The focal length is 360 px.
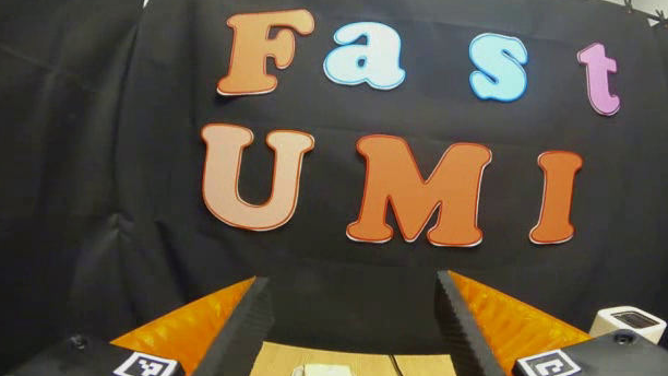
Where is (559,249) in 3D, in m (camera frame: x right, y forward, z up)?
(0.620, 0.825, -0.230)

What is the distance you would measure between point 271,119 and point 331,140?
18.0cm

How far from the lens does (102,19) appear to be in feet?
2.399

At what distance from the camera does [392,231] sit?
87.6cm

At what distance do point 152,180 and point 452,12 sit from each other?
1.085 m

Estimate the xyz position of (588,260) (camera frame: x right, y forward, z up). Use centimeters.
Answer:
(73.5, 81.5, -29.0)

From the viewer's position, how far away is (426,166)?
0.869m

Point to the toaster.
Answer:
[630,321]

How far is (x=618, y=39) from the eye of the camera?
83.7 cm

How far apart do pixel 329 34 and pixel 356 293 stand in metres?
0.829

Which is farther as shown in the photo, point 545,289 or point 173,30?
point 173,30

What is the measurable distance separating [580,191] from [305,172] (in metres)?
0.781

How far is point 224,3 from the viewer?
981mm

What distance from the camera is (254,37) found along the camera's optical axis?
95.5 centimetres

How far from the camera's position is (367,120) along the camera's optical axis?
895mm

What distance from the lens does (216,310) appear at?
0.400ft
